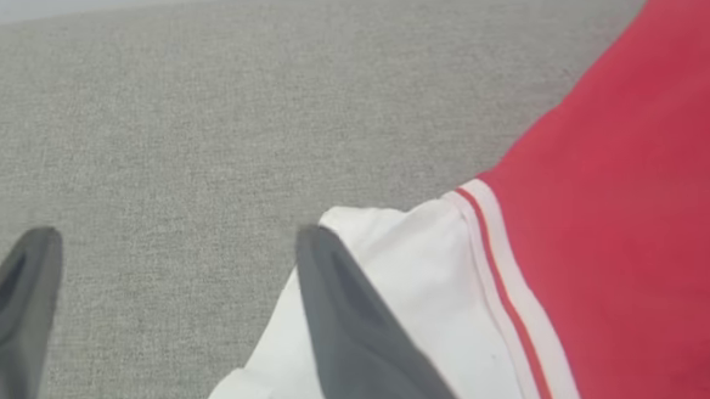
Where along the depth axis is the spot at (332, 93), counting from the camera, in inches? 13.2
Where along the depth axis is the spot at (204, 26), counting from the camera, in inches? 15.4
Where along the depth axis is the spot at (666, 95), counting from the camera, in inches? 12.6
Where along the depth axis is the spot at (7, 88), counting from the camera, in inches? 13.2
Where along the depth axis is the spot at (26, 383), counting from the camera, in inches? 2.9
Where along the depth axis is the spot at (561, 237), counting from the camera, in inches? 10.2
